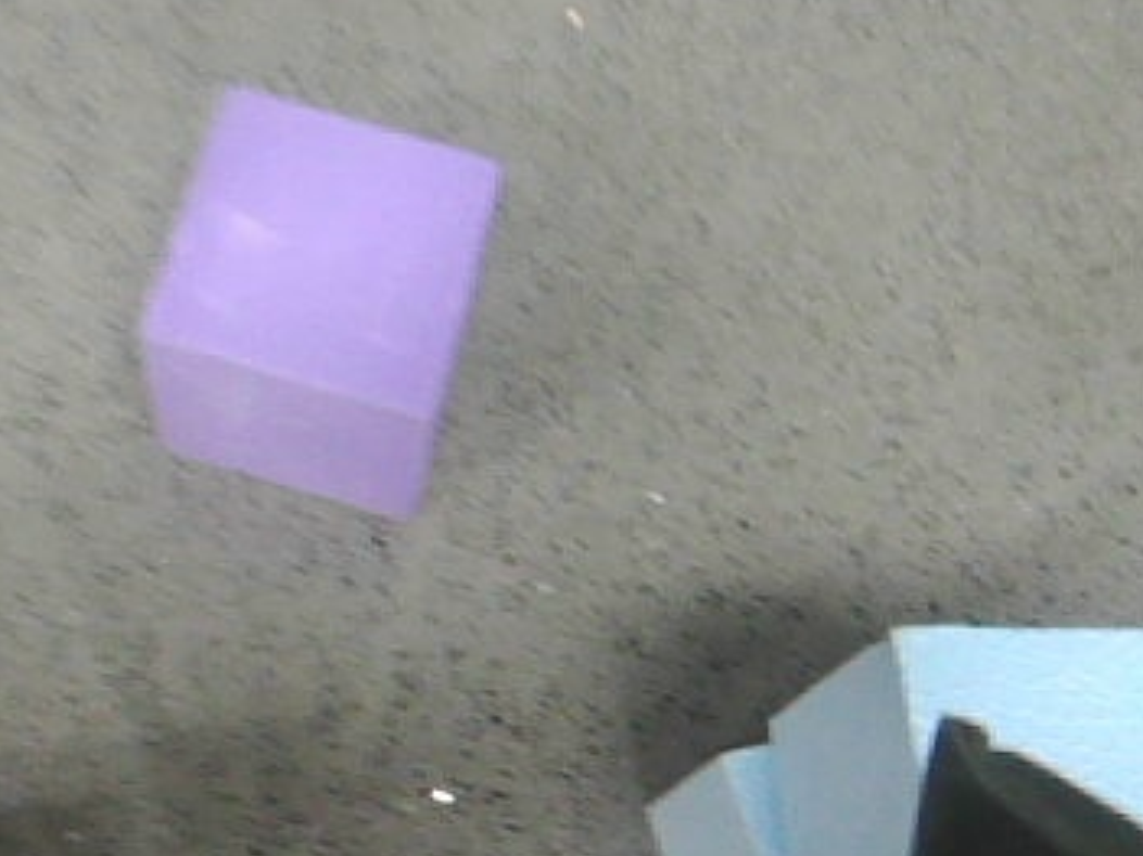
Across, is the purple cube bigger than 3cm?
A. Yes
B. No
A. Yes
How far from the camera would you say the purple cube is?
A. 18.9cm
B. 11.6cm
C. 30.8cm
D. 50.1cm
C. 30.8cm
